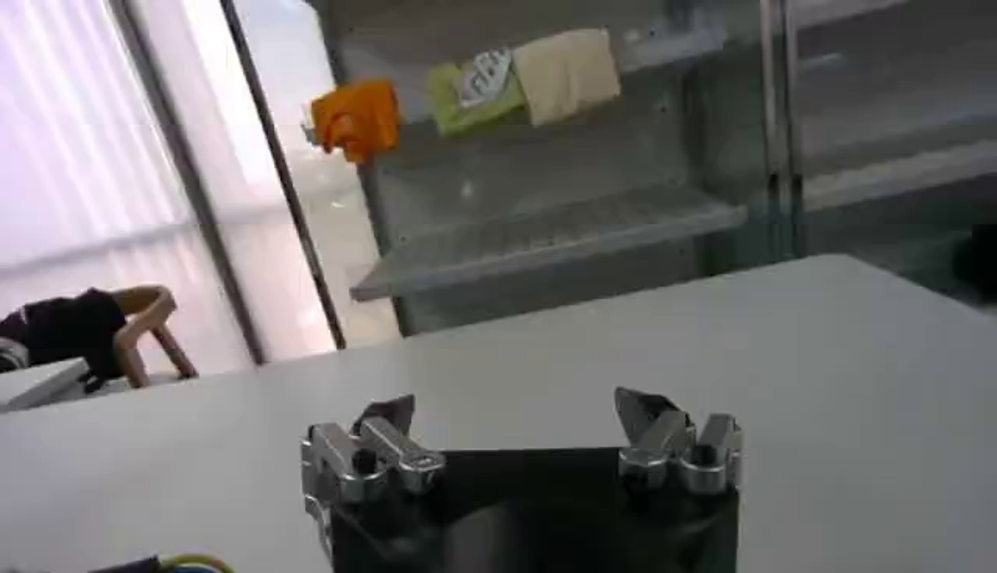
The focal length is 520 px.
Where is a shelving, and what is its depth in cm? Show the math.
Location: (469, 253)
Edges: (372, 273), (720, 202)
Span in pixels = √((720 - 372)² + (273 - 202)²) = 355 px
True span ≈ 86.2 cm
Distance = focal length × true span / span in pixels = 520 × 86.2 / 355 = 126.3 cm
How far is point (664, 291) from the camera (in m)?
0.607
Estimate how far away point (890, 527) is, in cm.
25.5
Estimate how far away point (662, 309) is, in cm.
56.6
